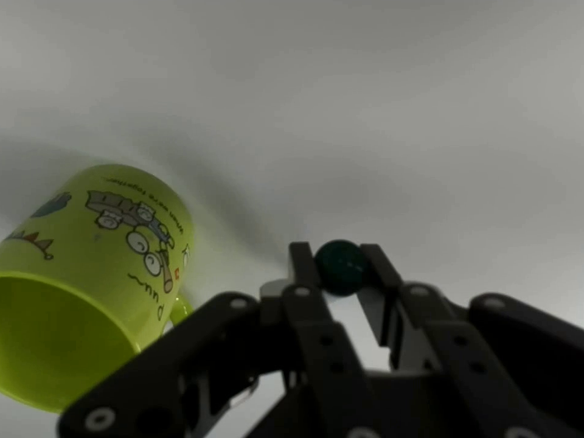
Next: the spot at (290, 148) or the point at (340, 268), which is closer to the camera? Depth-wise, of the spot at (290, 148) and the point at (340, 268), the nearer is the point at (340, 268).
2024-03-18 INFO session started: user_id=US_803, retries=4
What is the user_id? US_803
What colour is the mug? Yellow-green
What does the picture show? A black robot gripper holds a small dark green round-ended object above a pale surface, next to a yellow-green mug with cartoon drawings lying on its side.
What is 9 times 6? 9 times 6 is 54.
